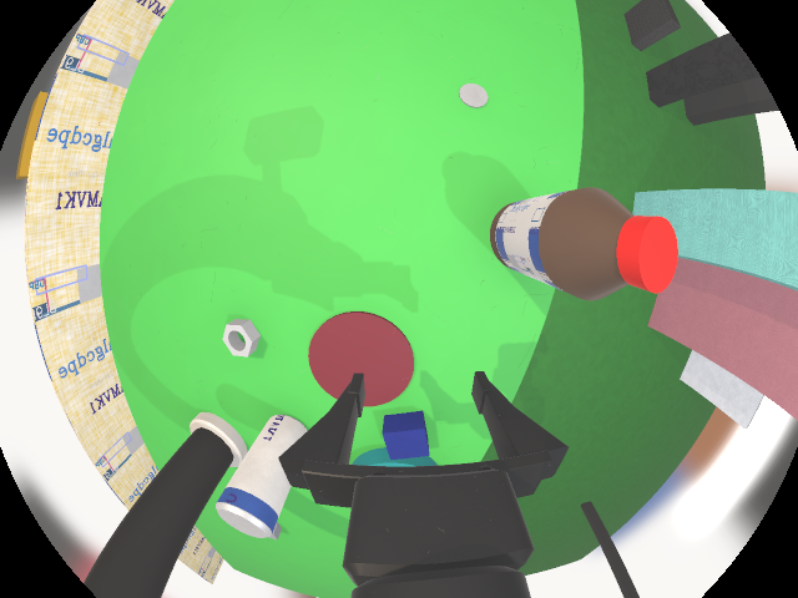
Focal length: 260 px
(1) How deep is the nut relative to the fingertips, in the gripper's pointing direction in mm? Tell me briefly.
Solution: 82 mm ahead.
(2) How deep is the coin near [473, 95] relative to the fingertips, in the gripper's pointing direction in mm? Tell me briefly.
Solution: 87 mm ahead.
(3) How deep is the block near [405, 435] relative to the fingertips, in the gripper's pointing direction in mm? Tell me briefly.
Solution: 56 mm ahead.
(4) How deep is the coaster near [364, 353] relative to the fingertips, in the gripper's pointing direction in mm? Tell me briefly.
Solution: 82 mm ahead.
(5) How deep is pixel [304, 189] relative to the fingertips, in the gripper's pointing direction in mm? Tell me briefly.
Solution: 90 mm ahead.
